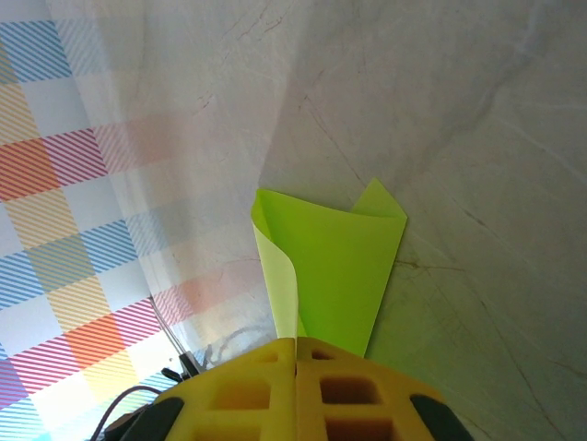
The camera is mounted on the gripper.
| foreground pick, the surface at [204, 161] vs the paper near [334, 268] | paper near [334, 268] |
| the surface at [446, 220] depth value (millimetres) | 84 |
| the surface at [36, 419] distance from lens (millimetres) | 661 |
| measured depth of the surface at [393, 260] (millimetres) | 102 |
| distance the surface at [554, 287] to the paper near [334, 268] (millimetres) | 61 |
